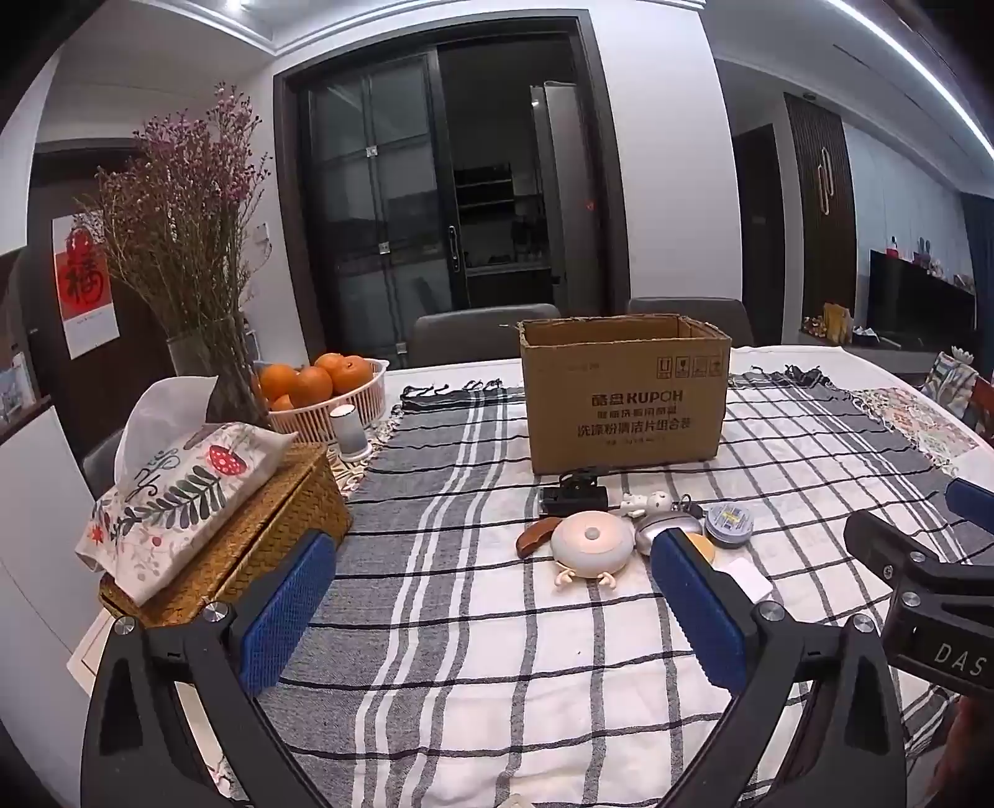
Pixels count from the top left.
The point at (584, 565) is 20 mm above the work surface.
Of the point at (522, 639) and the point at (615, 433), the point at (522, 639) is lower.
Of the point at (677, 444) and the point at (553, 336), the point at (553, 336) is higher.
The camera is 252 mm above the work surface.
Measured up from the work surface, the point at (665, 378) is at 111 mm.
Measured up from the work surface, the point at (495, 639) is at 0 mm.
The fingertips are 164 mm off the work surface.
